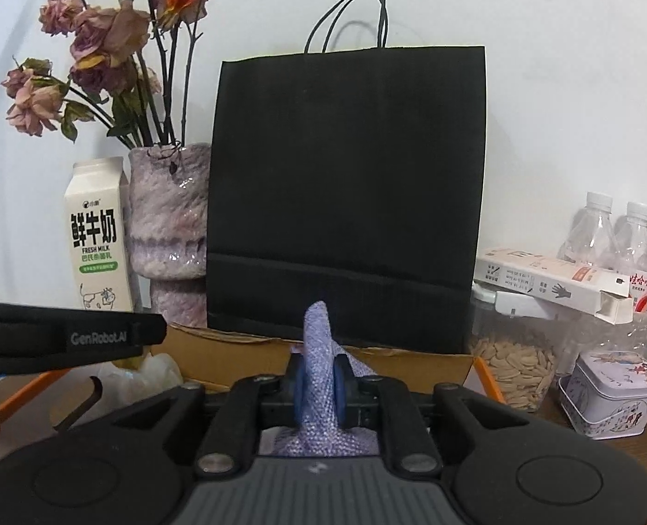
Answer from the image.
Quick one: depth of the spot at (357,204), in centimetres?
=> Roughly 28.0 cm
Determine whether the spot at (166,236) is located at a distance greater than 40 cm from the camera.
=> No
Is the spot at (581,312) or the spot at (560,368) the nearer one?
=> The spot at (581,312)
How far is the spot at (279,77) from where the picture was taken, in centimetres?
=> Roughly 27.9 cm
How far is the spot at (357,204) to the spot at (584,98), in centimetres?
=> Roughly 30.8 cm
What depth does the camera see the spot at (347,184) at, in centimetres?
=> Roughly 28.0 cm
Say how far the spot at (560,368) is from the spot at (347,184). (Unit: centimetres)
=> Roughly 28.9 cm
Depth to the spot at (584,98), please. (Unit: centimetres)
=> Roughly 27.7 cm
